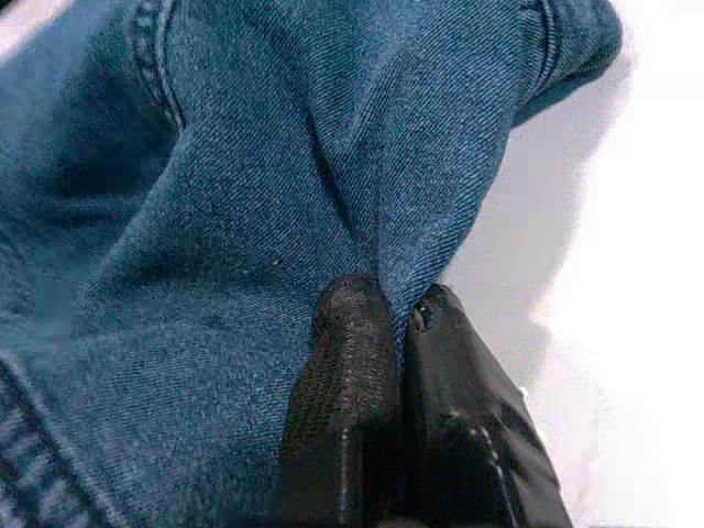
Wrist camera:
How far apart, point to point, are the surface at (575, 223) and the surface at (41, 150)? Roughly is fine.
About 14 centimeters
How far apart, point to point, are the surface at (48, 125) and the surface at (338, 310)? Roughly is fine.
About 10 centimeters
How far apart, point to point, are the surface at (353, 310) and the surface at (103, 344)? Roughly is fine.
About 5 centimeters
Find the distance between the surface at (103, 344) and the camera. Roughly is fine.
About 8 centimeters
